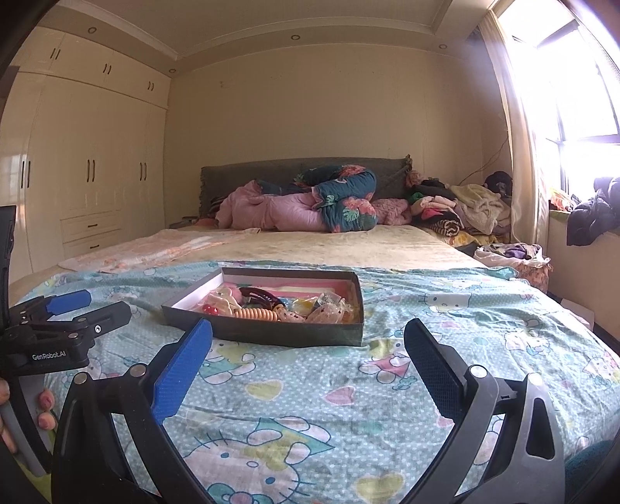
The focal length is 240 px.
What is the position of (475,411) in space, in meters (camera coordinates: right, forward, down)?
(0.047, 0.043, 0.044)

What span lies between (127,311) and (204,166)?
9.166 ft

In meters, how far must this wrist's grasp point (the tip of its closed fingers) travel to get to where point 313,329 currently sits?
0.17

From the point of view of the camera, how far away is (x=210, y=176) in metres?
2.32

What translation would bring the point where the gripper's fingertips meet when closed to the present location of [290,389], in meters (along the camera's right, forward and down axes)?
(-0.019, 0.088, 0.103)

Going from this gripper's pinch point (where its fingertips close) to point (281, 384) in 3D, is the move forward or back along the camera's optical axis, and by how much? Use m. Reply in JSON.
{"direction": "forward", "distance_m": 0.094}

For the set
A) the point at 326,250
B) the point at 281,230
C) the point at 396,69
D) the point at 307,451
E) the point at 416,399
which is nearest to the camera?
the point at 307,451

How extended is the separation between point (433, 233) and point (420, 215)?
221mm

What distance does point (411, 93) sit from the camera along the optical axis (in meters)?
2.00

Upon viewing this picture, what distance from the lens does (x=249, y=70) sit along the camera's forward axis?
7.143ft

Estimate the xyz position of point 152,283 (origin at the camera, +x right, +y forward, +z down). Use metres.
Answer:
(-0.378, 0.490, 0.071)

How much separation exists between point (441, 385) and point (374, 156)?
248.1 cm

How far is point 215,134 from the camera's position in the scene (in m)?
2.41

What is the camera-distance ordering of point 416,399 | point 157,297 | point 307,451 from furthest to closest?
point 157,297, point 416,399, point 307,451

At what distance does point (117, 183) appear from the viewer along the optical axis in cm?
186.3

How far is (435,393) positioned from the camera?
70mm

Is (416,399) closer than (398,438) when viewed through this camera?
No

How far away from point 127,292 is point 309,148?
2.26 meters

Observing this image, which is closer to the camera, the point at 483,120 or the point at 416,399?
the point at 416,399

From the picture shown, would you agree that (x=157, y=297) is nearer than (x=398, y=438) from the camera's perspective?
No

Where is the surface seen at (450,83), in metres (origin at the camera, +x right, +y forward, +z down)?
(1.676, 1.861, -2.005)

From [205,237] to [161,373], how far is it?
132.4 cm

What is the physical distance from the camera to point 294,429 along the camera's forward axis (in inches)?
6.52

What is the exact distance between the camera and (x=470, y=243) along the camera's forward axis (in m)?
1.43

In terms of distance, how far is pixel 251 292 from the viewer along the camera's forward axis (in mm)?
414

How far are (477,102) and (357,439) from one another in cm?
311.9

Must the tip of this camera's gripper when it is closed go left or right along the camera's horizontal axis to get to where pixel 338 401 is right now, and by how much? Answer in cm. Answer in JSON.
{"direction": "right", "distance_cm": 2.9}
